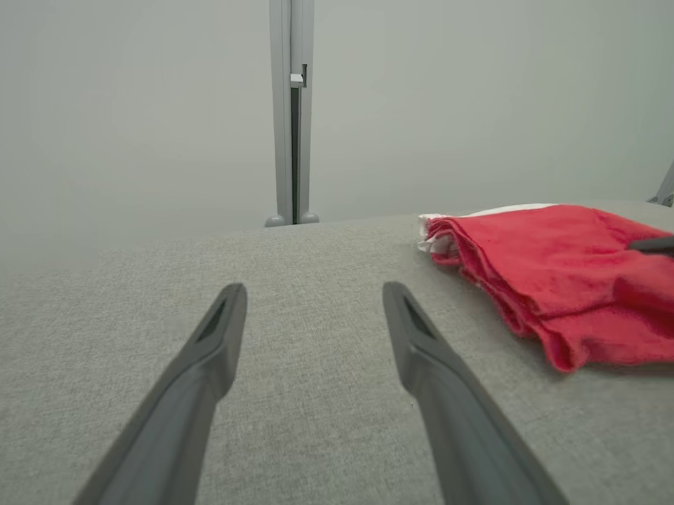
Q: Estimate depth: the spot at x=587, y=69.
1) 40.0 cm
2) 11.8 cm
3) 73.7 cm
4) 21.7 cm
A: 3)
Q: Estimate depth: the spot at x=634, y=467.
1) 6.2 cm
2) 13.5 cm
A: 2)
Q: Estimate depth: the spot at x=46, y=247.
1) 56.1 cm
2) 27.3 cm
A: 1)
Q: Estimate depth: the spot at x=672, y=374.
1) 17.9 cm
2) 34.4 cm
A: 1)
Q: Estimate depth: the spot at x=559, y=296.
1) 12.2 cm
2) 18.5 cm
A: 2)
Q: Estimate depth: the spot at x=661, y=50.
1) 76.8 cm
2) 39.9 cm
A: 1)
